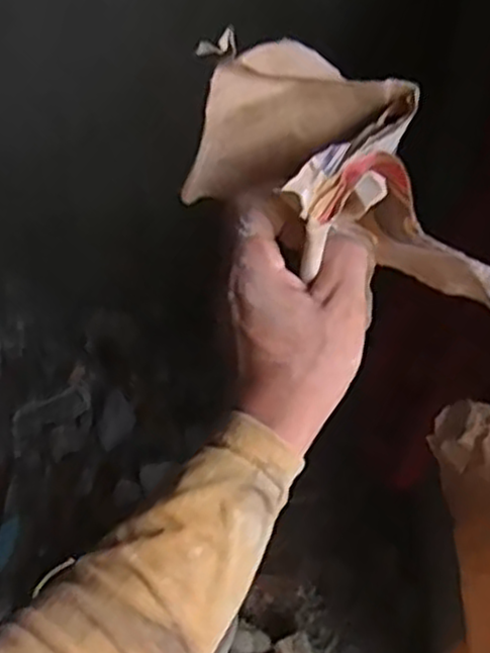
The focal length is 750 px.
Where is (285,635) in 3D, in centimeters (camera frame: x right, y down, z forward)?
(6.7, 51.7, 131.0)

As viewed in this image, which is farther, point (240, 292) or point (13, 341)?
point (13, 341)

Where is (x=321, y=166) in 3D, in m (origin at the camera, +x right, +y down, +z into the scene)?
(0.034, -0.070, 0.324)

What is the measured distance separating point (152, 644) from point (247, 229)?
0.182 m

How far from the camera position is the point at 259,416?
1.144 ft

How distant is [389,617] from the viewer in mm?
1331

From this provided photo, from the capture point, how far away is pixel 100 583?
0.329 metres

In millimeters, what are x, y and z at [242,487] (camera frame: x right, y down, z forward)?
(-1, 71, 340)

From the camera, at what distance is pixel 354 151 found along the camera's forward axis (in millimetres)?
336

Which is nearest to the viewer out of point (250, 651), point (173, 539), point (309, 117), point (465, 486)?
point (173, 539)

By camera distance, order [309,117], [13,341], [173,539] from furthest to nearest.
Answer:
[13,341] > [309,117] > [173,539]

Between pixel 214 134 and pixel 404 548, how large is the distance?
115.0cm

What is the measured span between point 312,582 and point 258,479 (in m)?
1.101

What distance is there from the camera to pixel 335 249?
349mm

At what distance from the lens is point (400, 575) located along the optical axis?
4.418 ft

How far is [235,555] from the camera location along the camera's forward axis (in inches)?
13.54

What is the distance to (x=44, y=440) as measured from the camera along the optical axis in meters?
1.615

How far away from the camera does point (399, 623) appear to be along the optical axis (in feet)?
4.341

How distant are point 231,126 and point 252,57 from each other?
0.123ft

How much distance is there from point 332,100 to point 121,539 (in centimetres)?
23.0

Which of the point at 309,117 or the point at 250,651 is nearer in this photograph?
the point at 309,117

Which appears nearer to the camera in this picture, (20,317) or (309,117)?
(309,117)

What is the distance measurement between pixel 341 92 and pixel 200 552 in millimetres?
223
